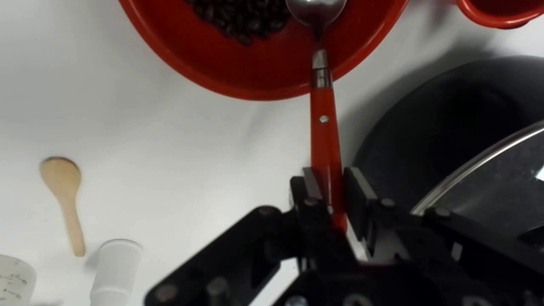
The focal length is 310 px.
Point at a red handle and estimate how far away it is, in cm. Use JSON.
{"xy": [325, 143], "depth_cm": 16.7}
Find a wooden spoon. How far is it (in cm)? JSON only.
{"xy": [61, 174], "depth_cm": 26.1}
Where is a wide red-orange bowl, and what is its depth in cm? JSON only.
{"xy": [259, 71], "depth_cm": 21.0}
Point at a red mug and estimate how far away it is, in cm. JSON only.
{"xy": [501, 14], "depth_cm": 17.4}
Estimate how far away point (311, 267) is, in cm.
9.6
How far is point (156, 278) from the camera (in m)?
0.36
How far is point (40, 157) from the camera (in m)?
0.25
